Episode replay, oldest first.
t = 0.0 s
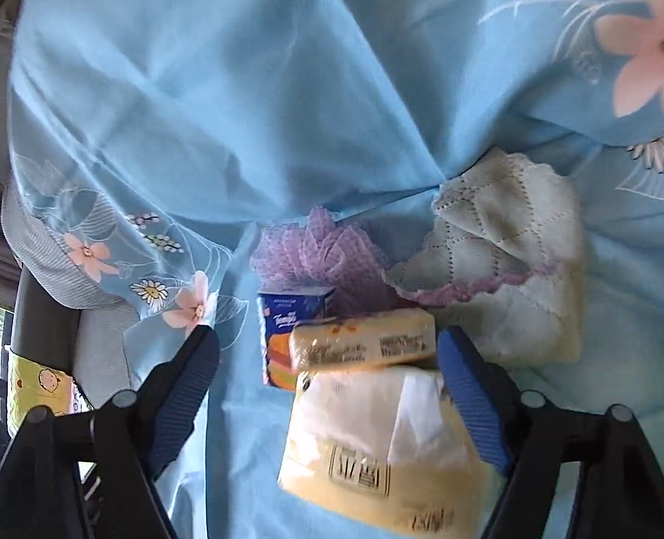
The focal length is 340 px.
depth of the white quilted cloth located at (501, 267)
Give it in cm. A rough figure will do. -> 17 cm
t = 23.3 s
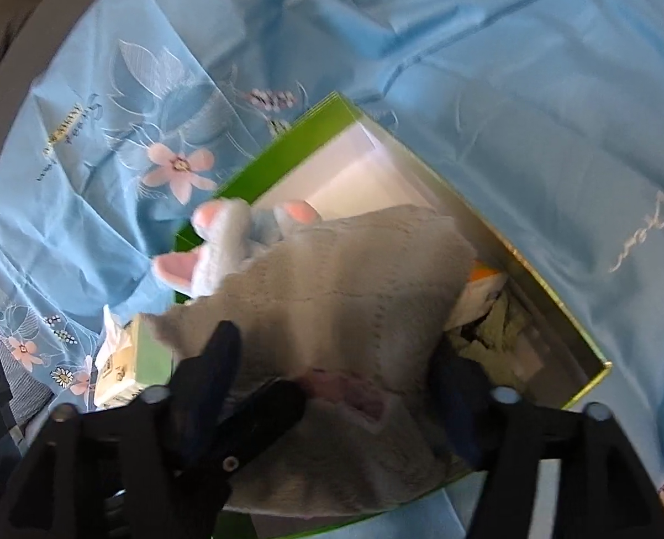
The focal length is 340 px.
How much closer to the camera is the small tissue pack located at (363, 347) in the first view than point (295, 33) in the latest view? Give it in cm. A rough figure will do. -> 16 cm
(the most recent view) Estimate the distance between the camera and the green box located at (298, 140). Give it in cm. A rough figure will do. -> 28 cm
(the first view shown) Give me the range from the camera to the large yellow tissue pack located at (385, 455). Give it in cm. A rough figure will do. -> 14 cm
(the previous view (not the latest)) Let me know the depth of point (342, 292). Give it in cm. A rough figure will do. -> 23 cm
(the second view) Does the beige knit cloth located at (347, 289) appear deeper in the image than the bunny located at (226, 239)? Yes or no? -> no
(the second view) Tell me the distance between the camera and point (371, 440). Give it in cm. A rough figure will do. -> 11 cm
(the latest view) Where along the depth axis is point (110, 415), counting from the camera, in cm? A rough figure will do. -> 7 cm
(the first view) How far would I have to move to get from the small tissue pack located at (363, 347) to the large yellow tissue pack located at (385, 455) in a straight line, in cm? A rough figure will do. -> 6 cm
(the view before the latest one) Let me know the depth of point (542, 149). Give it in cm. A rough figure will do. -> 16 cm
